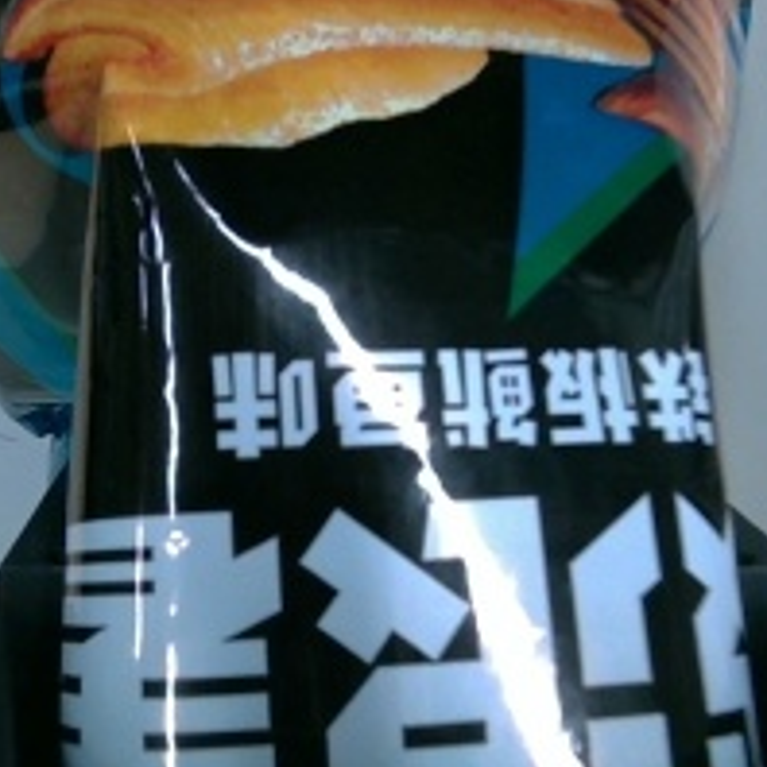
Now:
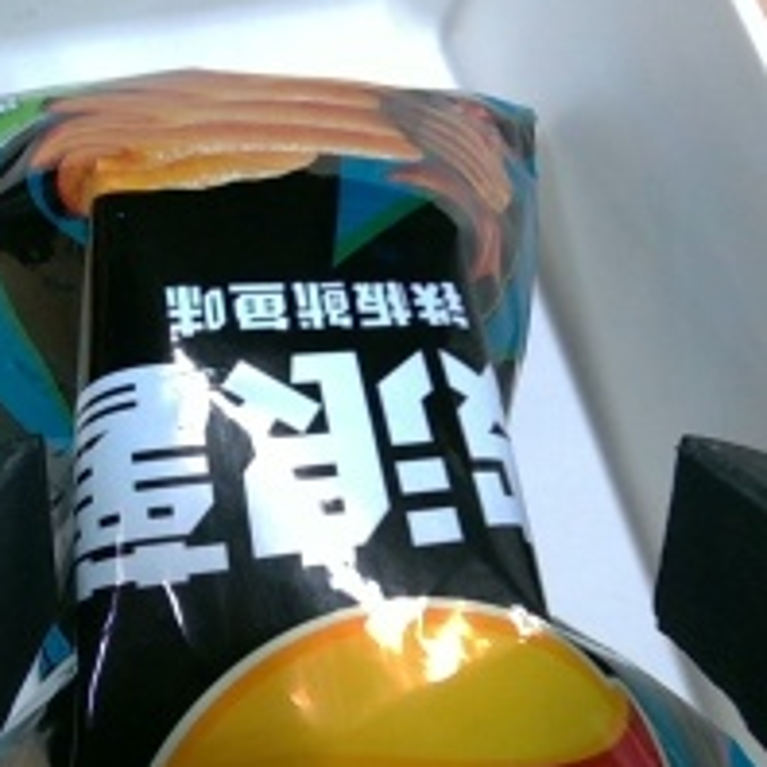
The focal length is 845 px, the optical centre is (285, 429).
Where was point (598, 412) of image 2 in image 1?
hidden
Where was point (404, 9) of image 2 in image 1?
hidden
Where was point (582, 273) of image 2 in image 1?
hidden
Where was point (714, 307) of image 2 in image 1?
[766, 376]
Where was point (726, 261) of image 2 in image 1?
out of view
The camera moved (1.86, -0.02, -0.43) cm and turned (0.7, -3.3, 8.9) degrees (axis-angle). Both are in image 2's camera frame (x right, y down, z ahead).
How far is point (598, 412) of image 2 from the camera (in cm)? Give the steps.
In image 1: hidden, so can't triangulate
Depth ≈ 21.3 cm
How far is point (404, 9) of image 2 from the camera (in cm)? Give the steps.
In image 1: hidden, so can't triangulate
Depth ≈ 23.8 cm
